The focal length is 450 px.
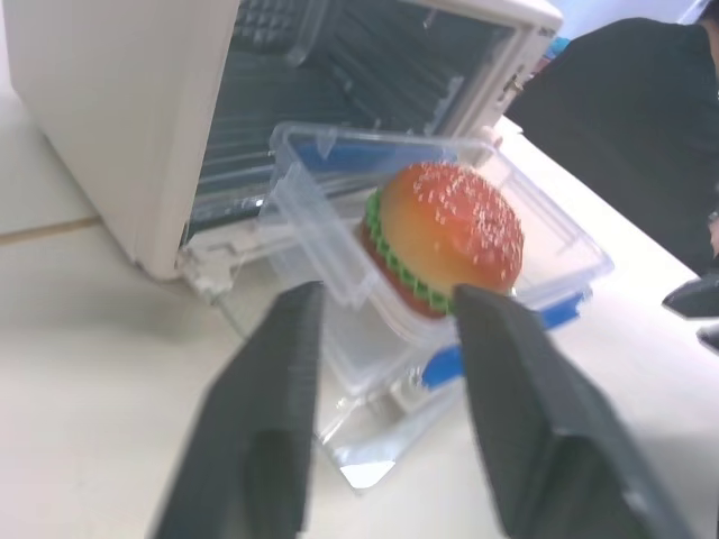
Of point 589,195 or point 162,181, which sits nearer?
point 162,181

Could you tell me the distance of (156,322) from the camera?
208 millimetres

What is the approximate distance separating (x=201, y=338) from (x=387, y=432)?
0.333 ft

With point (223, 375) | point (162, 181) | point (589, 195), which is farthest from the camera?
point (589, 195)

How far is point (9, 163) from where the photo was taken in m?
0.23

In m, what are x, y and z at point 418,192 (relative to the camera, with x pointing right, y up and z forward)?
(0.029, 0.039, 0.220)

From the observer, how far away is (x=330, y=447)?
203 millimetres

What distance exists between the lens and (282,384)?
0.218ft

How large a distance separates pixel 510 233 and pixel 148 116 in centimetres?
17.5

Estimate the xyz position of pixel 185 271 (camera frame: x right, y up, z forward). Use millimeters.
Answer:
(-89, 0, 226)

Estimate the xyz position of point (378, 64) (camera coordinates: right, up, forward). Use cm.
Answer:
(1.5, 17.0, 36.2)

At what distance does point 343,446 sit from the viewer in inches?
8.08

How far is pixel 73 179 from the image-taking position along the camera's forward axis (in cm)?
24.4

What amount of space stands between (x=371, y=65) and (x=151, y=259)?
0.25m

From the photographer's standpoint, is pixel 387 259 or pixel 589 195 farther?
pixel 589 195

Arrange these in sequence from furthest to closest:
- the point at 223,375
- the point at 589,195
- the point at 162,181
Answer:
the point at 589,195
the point at 162,181
the point at 223,375

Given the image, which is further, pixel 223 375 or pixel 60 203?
pixel 60 203

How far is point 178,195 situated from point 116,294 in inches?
2.39

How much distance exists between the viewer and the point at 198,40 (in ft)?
0.47

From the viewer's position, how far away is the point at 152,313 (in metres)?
0.21

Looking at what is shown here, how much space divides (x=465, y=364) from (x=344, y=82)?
0.35m

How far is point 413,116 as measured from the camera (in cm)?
34.9

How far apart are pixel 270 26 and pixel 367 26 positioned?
0.08m
